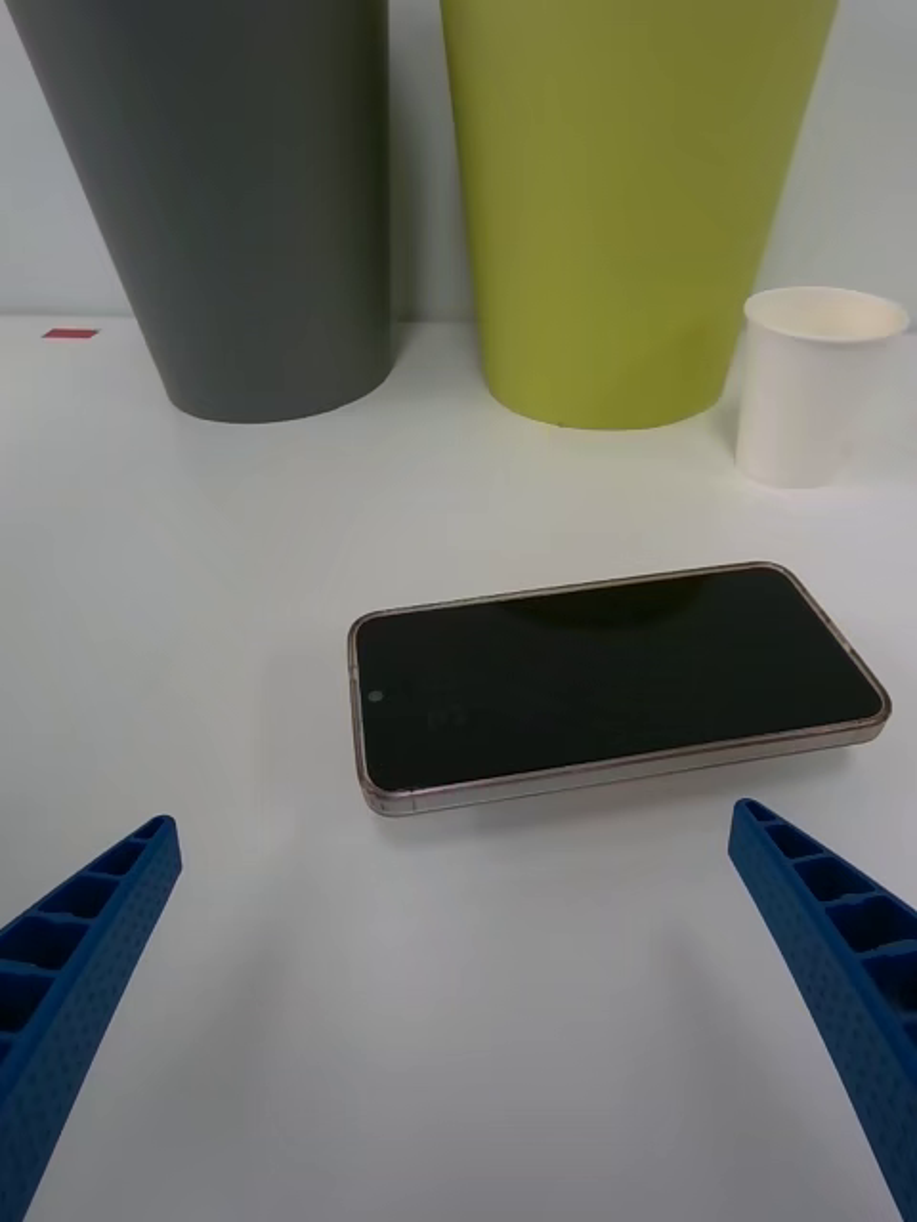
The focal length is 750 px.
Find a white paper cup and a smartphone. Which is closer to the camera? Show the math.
White paper cup: at (807, 371), depth: about 33.7 cm
Smartphone: at (702, 669), depth: about 24.0 cm
Depths: 24.0 < 33.7
Answer: smartphone
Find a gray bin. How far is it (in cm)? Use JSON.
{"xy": [243, 193], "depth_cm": 37.9}
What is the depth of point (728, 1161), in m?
0.173
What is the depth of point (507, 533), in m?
0.366
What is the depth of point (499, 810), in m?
0.248
